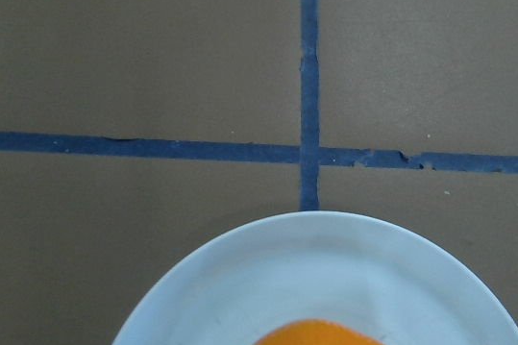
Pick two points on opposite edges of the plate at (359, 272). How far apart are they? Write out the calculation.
True size ~ 16.2 cm
Edges: (132, 314), (507, 314)
Size in the image = 507 - 132 = 375 px
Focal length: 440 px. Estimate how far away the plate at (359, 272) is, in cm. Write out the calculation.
Distance = focal length * true size / size in the image = 440 * 16.2 / 375 = 19.0 cm
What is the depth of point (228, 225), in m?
0.216
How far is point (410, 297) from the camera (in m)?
0.206
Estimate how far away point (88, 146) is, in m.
0.222
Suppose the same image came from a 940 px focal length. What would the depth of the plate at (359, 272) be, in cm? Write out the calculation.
Distance = focal length * true size / size in the image = 940 * 16.2 / 375 = 40.6 cm
